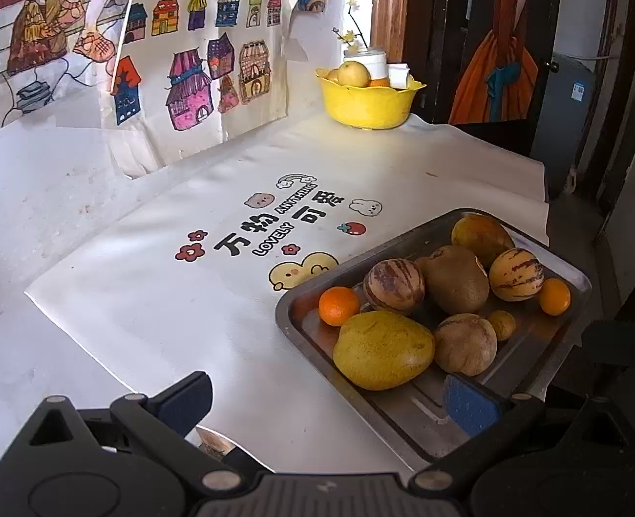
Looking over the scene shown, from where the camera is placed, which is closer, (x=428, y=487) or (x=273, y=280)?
(x=428, y=487)

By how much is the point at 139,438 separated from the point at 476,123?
4.279 feet

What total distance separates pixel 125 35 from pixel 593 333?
1.582 ft

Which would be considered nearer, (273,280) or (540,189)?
(273,280)

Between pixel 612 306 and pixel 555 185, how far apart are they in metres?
0.97

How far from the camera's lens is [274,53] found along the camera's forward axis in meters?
0.55

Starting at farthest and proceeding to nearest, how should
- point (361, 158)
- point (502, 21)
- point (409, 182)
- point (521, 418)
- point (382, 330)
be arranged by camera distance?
point (502, 21) → point (361, 158) → point (409, 182) → point (382, 330) → point (521, 418)

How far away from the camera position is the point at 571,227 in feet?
5.37

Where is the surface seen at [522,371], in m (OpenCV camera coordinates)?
(0.167, 0.089, 0.250)

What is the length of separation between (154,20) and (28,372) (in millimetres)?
401

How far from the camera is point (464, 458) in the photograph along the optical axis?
0.06 m

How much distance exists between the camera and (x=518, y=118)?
1.26m

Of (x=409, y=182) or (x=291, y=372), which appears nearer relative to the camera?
(x=291, y=372)

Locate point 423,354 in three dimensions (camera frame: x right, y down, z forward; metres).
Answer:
(0.070, 0.063, 0.226)

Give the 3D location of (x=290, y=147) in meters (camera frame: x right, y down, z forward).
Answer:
(-0.045, -0.188, 0.593)

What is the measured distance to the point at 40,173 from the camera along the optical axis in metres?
0.30

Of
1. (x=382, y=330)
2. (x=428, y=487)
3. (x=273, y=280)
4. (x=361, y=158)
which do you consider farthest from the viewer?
(x=361, y=158)

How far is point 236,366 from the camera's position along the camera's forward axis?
257 mm

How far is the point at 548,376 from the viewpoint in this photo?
0.23m

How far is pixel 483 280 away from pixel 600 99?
2.52 meters

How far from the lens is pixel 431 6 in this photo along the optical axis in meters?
0.74

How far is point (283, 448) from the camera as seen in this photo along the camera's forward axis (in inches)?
8.17
